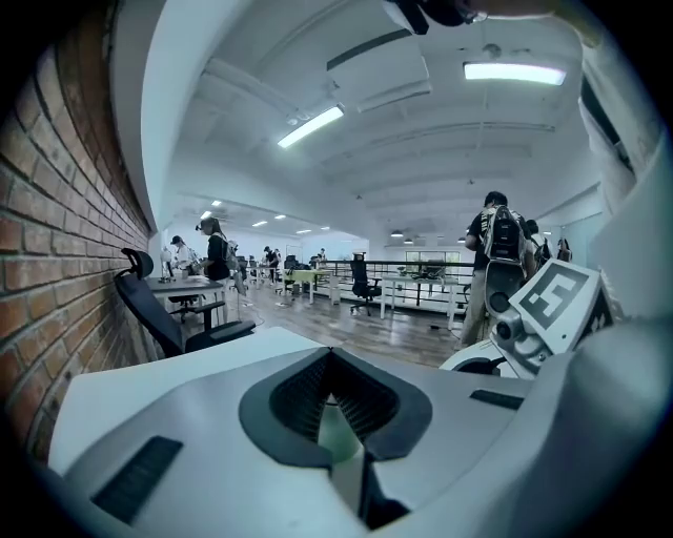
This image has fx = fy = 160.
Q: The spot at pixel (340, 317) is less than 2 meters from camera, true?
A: No.
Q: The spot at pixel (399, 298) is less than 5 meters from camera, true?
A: Yes.
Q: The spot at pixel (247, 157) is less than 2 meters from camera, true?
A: No.
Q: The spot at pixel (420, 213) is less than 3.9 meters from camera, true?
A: No.
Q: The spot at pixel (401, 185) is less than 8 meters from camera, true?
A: Yes.
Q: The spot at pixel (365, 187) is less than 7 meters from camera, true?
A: Yes.
